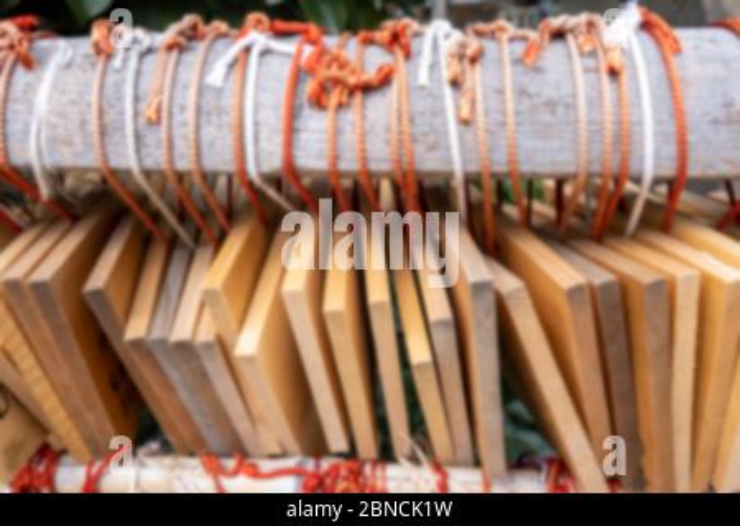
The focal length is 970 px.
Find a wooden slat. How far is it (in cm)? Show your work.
Location: (645, 359)
Edge pixels: (629, 260), (671, 490)
Apparent span = √((671 - 629)² + (490 - 260)²) = 234 px
Actual span ≈ 9.1 cm
Depth = focal length · actual span / apparent span = 970 · 9.1 / 234 = 37.7 cm
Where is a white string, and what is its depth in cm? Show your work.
Location: (132, 138)
Edge pixels: (134, 32), (189, 247)
Apparent span = √((189 - 134)² + (247 - 32)²) = 222 px
Actual span ≈ 9.0 cm
Depth = focal length · actual span / apparent span = 970 · 9.0 / 222 = 39.3 cm
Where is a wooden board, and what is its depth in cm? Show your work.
Location: (678, 346)
Edge pixels: (661, 253), (688, 490)
Apparent span = √((688 - 661)² + (490 - 253)²) = 239 px
Actual span ≈ 9.2 cm
Depth = focal length · actual span / apparent span = 970 · 9.2 / 239 = 37.3 cm
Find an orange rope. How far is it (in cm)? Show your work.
Location: (165, 109)
Edge pixels: (170, 28), (211, 244)
Apparent span = √((211 - 170)² + (244 - 28)²) = 220 px
Actual span ≈ 8.7 cm
Depth = focal length · actual span / apparent span = 970 · 8.7 / 220 = 38.4 cm
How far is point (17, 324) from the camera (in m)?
0.39
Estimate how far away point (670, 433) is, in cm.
39.4
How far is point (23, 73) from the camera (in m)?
0.39
